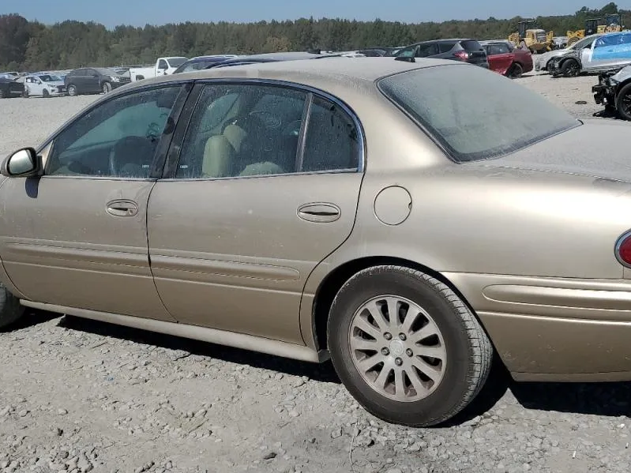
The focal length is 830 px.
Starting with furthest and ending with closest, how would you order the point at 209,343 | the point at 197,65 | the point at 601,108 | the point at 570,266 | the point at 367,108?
1. the point at 197,65
2. the point at 601,108
3. the point at 209,343
4. the point at 367,108
5. the point at 570,266

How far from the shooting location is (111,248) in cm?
430

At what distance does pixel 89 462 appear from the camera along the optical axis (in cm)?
356

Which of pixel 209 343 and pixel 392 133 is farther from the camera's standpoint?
pixel 209 343

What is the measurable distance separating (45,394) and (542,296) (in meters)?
2.60

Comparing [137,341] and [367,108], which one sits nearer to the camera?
[367,108]

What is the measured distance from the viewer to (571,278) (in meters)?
3.03

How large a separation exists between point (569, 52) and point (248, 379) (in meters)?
28.7

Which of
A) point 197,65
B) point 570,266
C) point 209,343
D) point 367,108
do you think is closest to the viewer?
point 570,266

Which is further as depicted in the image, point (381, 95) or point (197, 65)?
point (197, 65)

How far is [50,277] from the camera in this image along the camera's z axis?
15.3 ft

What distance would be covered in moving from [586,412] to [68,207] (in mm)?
2793

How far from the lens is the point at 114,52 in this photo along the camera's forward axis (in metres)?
78.6

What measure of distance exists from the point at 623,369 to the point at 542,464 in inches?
19.3

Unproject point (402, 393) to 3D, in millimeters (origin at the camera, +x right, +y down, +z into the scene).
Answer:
(372, 672, 3537)

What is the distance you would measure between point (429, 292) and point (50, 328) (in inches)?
115

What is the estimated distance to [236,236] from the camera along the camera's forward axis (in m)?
3.82

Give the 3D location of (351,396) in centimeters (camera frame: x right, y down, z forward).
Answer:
(17, 73, 380)

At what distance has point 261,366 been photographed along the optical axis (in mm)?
4419

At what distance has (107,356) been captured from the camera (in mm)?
4753

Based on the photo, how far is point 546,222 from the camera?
3.05m

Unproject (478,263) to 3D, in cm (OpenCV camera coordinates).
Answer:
(63, 10, 319)

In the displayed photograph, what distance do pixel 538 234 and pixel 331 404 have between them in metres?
1.38
